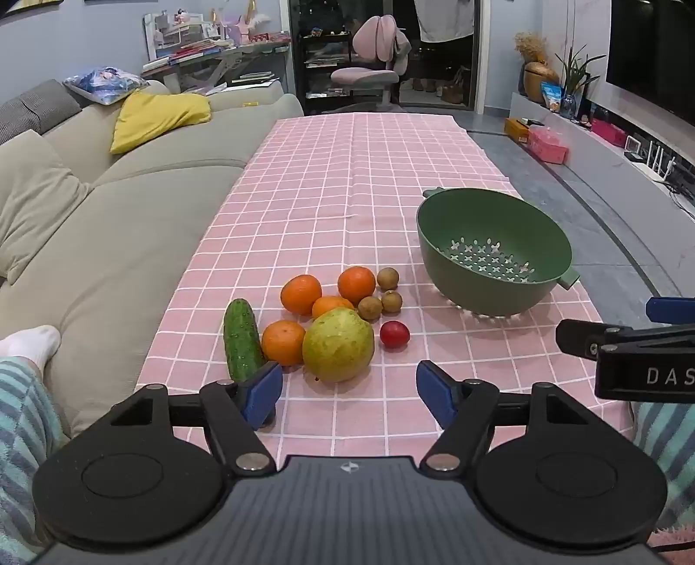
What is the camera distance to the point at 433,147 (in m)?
0.739

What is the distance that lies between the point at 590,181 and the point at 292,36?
8.140ft

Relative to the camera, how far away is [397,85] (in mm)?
2063

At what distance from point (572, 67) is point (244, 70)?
2.359 metres

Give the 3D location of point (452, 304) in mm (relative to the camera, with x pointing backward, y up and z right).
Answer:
(-371, -18, 119)

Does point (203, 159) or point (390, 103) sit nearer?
point (203, 159)

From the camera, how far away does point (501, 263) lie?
0.416m

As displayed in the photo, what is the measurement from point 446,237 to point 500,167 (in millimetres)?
1529

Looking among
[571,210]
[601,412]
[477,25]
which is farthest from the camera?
[477,25]

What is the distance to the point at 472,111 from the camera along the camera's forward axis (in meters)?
2.615

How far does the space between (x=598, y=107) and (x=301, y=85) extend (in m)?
2.406

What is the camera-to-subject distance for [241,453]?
0.199 feet

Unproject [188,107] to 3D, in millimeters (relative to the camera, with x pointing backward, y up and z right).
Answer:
(-1056, 747, -670)

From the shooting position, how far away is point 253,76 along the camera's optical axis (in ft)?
4.612

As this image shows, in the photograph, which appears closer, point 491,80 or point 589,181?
point 589,181

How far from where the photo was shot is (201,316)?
1.230ft

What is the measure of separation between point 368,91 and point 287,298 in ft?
8.252

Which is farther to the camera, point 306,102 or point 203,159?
point 306,102

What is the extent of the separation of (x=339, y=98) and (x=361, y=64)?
1.248 feet

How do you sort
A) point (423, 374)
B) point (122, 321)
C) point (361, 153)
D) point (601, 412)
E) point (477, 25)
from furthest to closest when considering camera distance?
point (477, 25)
point (361, 153)
point (122, 321)
point (601, 412)
point (423, 374)

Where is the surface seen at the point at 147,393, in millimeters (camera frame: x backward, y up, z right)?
(-79, -31, -61)

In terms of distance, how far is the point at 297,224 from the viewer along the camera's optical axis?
50.5 cm

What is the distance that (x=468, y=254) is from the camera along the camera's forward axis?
1.426 feet
